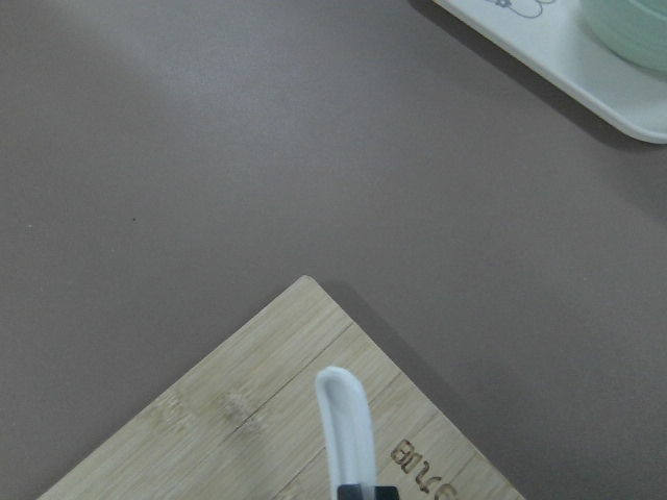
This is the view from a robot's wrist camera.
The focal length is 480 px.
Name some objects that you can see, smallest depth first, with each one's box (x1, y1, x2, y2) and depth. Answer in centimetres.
- wooden cutting board: [41, 277, 522, 500]; 20.6 cm
- light green bowl: [580, 0, 667, 72]; 27.0 cm
- white tray: [434, 0, 667, 144]; 31.3 cm

